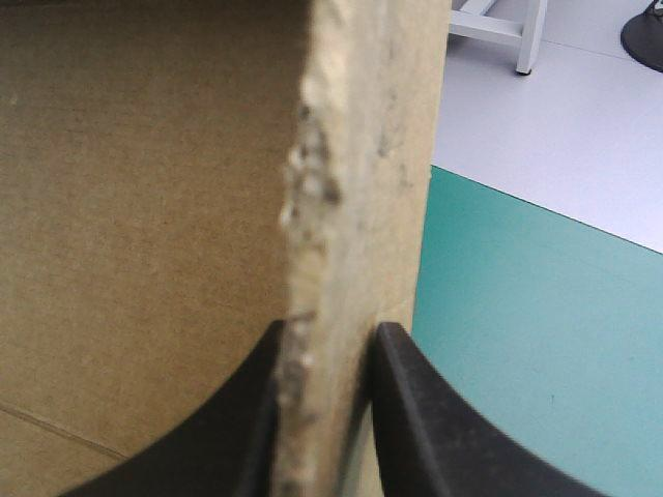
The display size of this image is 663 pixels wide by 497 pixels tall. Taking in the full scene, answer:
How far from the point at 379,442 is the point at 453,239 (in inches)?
20.66

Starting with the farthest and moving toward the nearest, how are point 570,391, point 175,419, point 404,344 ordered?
point 570,391 → point 175,419 → point 404,344

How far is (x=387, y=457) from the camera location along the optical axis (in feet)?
0.325

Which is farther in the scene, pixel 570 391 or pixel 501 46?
pixel 501 46

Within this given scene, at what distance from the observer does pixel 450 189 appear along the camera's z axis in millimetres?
666

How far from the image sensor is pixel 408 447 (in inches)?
3.07

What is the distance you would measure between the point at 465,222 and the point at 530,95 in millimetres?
1594

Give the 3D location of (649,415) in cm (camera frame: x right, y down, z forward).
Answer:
(28.6, 17.2, 46.3)

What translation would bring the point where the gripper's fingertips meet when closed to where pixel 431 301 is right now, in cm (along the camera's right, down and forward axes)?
(11.0, 5.3, 44.1)

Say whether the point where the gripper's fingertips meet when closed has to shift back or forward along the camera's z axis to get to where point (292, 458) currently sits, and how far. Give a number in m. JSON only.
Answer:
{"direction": "back", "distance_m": 0.033}

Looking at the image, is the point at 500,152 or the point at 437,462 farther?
the point at 500,152

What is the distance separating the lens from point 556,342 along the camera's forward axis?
0.517 m

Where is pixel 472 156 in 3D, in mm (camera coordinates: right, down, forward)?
(512, -243, 1845)

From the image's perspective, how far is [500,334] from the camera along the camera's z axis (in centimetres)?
52.8

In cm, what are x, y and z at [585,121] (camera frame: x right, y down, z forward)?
(93.2, -37.6, 188.5)

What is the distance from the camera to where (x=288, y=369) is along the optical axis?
0.090m

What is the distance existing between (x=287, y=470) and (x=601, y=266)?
0.568 meters

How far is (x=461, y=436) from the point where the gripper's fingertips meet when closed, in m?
0.051

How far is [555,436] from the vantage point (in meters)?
0.461

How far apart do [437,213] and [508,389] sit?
0.758 ft

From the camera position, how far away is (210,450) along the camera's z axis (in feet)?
0.227

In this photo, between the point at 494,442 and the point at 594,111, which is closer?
the point at 494,442

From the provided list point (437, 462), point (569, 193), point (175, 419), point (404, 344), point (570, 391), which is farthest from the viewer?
point (569, 193)

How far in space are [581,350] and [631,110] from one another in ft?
5.641

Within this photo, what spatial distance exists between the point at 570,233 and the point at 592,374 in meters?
0.174

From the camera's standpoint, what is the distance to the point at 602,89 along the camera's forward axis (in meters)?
1.984

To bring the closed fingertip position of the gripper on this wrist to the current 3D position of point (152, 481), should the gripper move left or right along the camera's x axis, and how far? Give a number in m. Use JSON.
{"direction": "left", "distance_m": 0.022}
